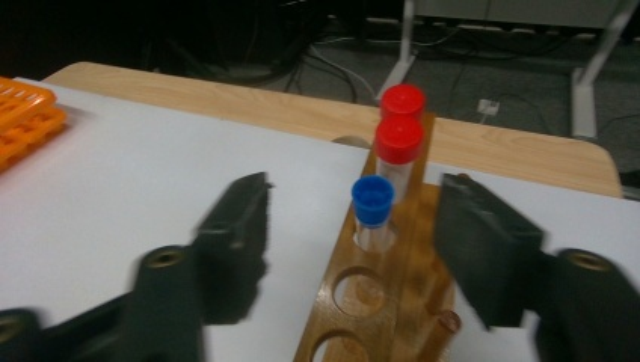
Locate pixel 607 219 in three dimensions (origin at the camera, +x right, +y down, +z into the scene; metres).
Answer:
(0.223, 0.029, 0.250)

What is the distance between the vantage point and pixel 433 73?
5.172 ft

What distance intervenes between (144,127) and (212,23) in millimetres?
1217

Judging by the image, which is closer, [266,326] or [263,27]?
[266,326]

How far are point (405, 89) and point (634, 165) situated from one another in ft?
4.596

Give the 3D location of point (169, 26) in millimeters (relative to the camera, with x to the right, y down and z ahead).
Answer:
(-650, -679, 1422)

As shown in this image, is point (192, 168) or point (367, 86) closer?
point (192, 168)

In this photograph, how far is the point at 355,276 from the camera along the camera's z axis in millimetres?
150

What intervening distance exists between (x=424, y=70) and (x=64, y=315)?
166.9 centimetres

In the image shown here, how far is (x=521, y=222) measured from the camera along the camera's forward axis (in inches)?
2.88

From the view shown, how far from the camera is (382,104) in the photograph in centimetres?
16.1

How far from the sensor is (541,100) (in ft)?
4.498

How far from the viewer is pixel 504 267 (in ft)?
0.229

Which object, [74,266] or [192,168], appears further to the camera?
[192,168]

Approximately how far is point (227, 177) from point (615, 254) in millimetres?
317

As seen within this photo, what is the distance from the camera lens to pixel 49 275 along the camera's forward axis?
0.856 ft

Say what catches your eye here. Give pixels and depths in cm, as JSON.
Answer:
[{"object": "blue-capped tube", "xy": [373, 211], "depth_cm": 12.3}]

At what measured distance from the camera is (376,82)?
157.1 cm
